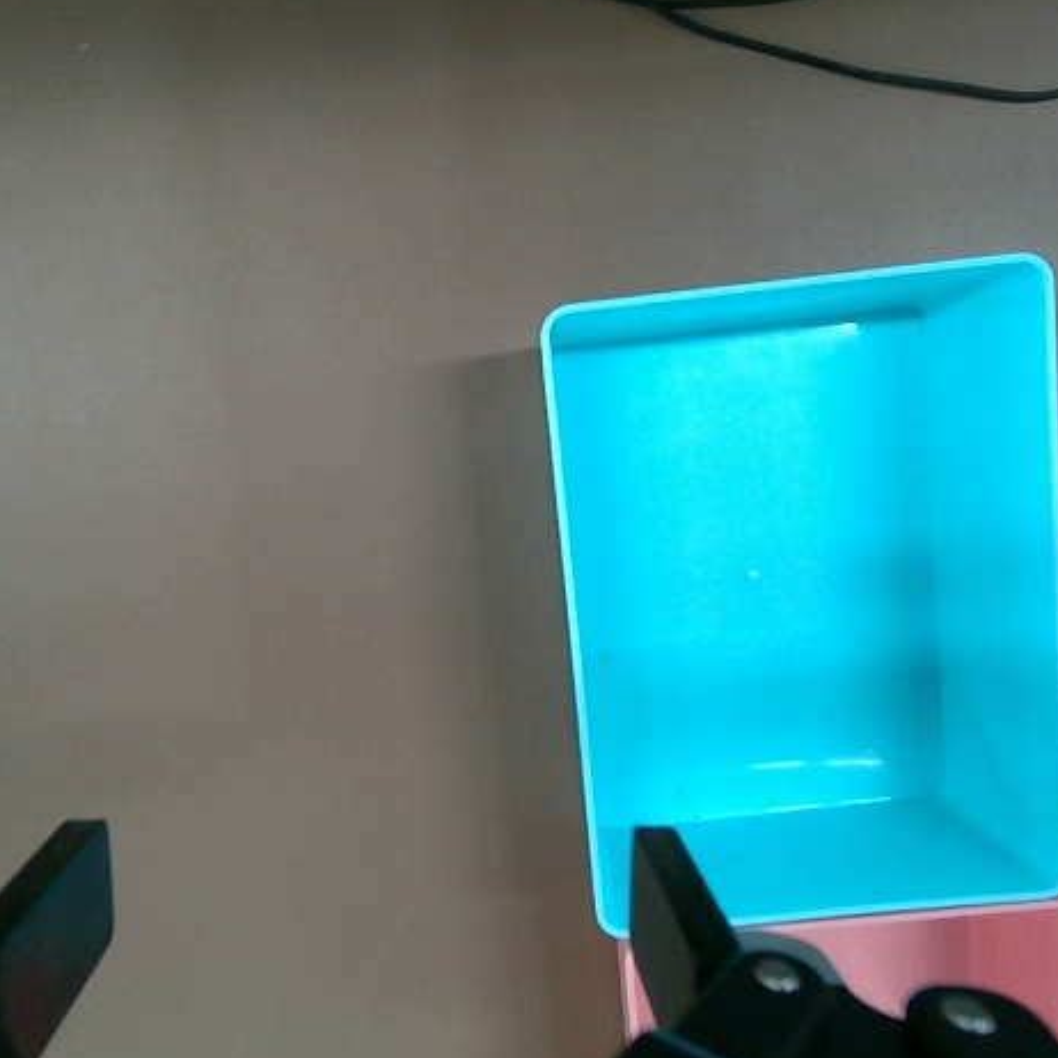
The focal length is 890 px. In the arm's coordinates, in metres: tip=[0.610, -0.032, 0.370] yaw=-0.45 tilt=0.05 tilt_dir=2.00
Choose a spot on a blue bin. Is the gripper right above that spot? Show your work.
Blue bin: pixel (807, 468)
Where the gripper would land: (440, 572)
Offset right in the image ≈ 0.218 m
Offset up in the image ≈ 0.060 m
Image right, in the arm's axes = (cos(yaw), sin(yaw)) = (cos(-0.45), sin(-0.45)) = (0.900, -0.435)
Image up, in the arm's axes = (-sin(yaw), cos(yaw)) = (0.435, 0.900)
Move = offset right × image right + offset up × image up = 0.218 × (0.900, -0.435) + 0.060 × (0.435, 0.900) = (0.222, -0.041) m
Goal = tip + move = (0.610, -0.032) + (0.222, -0.041) = (0.832, -0.073) m
Distance to move = √(0.222² + (-0.041)²) = 0.226 m
Lined up (within 0.02 m)? 0.226 ≥ 0.02, so no
